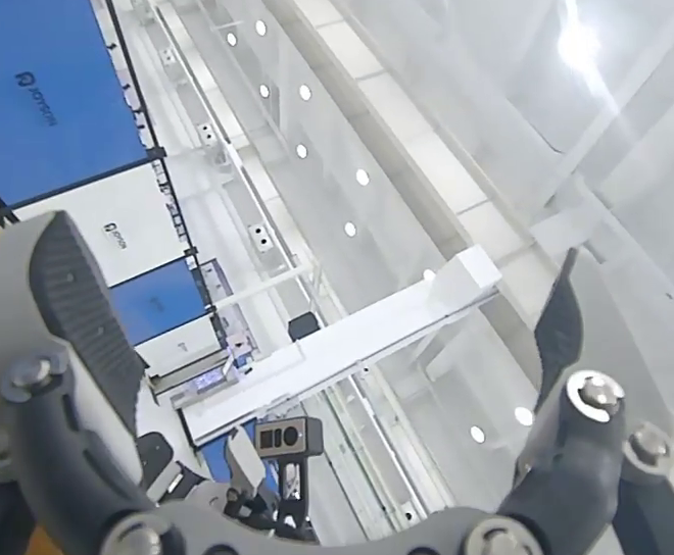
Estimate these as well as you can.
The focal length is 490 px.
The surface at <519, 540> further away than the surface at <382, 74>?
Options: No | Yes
No

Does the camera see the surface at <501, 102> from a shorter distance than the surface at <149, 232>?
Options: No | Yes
No

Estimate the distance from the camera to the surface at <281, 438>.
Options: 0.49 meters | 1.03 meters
0.49 meters

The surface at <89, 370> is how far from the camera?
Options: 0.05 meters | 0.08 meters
0.08 meters

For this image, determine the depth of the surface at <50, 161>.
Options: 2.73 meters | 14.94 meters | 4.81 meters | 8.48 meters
2.73 meters

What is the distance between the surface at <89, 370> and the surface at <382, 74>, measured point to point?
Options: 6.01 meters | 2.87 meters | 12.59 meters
6.01 meters

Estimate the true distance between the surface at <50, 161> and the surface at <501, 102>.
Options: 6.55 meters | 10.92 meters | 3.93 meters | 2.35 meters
3.93 meters

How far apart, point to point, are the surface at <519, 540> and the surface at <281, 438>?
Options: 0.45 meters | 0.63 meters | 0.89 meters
0.45 meters

